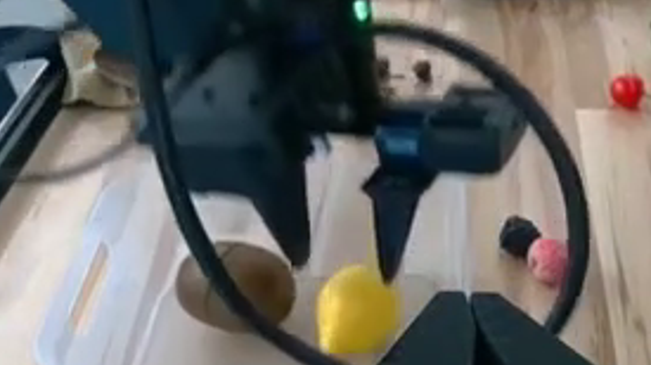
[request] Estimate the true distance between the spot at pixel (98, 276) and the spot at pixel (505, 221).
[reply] Around 0.251m.
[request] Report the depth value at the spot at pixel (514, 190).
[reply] Around 0.497m.
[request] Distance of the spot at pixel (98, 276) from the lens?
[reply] Around 0.485m.
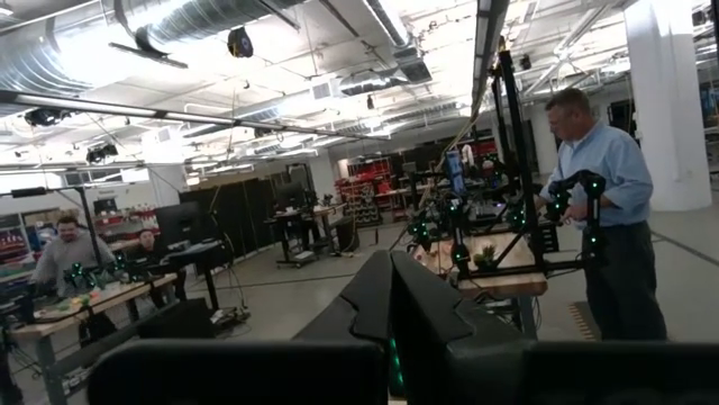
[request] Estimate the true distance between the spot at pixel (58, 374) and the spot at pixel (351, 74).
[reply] Around 4.692m.
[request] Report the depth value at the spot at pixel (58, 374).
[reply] Around 2.878m.
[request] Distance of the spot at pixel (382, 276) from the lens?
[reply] Around 0.085m.
